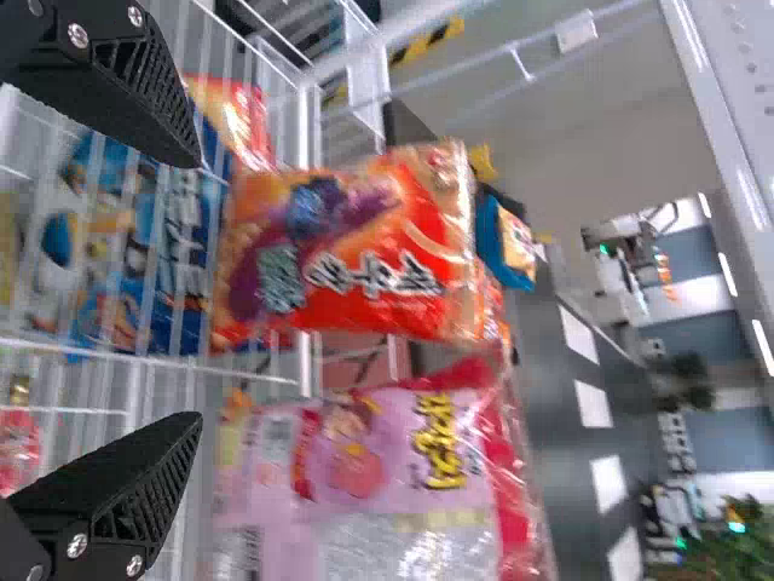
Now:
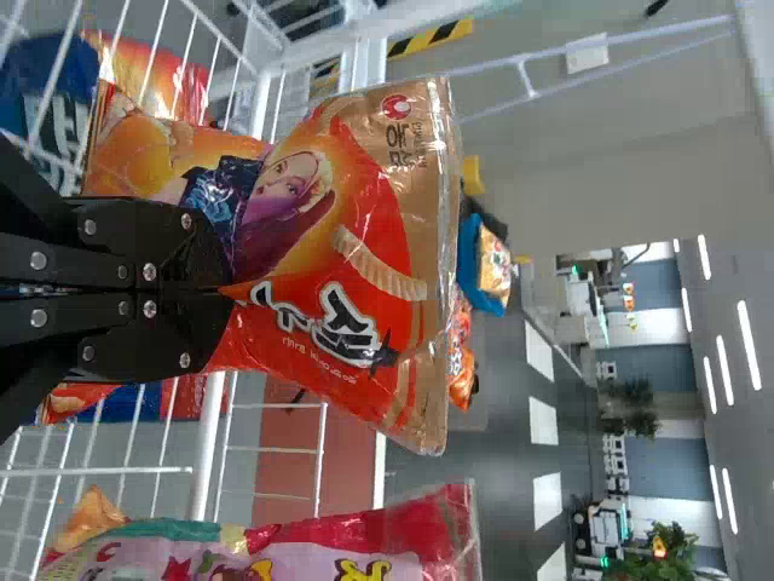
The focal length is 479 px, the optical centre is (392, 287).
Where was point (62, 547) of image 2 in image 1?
[226, 415]
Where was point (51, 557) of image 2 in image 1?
[223, 419]
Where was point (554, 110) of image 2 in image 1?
[553, 90]
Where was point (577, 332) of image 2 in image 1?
[615, 311]
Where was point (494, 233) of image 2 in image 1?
[511, 211]
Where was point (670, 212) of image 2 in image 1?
[682, 169]
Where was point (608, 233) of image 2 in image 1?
[625, 199]
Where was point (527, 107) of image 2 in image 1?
[527, 90]
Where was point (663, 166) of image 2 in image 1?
[666, 125]
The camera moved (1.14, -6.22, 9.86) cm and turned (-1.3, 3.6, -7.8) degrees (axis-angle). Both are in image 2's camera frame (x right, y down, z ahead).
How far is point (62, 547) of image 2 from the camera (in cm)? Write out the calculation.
Match in image 1: (226, 415)
Lens distortion: small
Without the rotation = (226, 415) rotated by (1.3, -3.6, 7.8) degrees = (177, 380)
Shift in y = 380 - 547 = -167 px
Pixels from centre = 380 - 287 = 93 px
Depth = (focal length * move down - pixels from centre * move ahead) / shift = (479 * (-6.22) - 93 * 9.86) / (-167) = (-2979.38 - 916.98) / (-167) = -3896.36 / (-167) = 23.3 cm
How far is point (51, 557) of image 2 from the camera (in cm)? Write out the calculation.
Match in image 1: (223, 419)
Lens distortion: small
Without the rotation = (223, 419) rotated by (1.3, -3.6, 7.8) degrees = (173, 384)
Shift in y = 384 - 557 = -173 px
Pixels from centre = 384 - 287 = 97 px
Depth = (focal length * move down - pixels from centre * move ahead) / shift = (479 * (-6.22) - 97 * 9.86) / (-173) = (-2979.38 - 956.42) / (-173) = -3935.8 / (-173) = 22.8 cm
